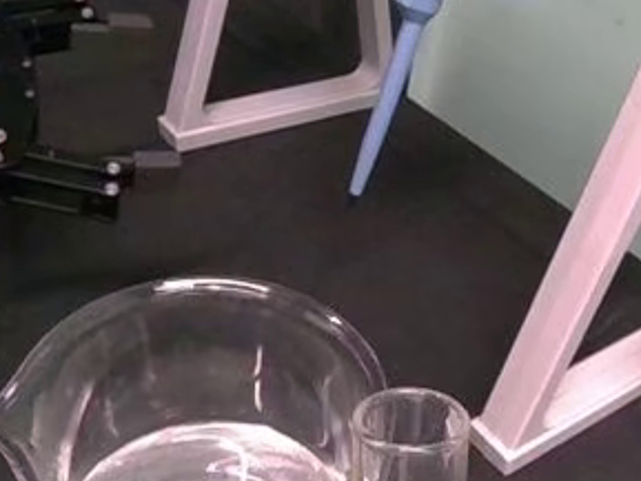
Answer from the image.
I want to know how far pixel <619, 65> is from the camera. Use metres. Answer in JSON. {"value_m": 0.799}
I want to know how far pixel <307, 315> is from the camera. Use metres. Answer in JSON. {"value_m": 0.257}
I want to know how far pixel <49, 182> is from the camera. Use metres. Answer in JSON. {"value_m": 0.347}
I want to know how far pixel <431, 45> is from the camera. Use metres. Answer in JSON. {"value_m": 0.985}
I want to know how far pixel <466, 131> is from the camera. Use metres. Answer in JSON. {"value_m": 0.995}
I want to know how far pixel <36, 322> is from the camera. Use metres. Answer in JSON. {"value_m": 0.411}
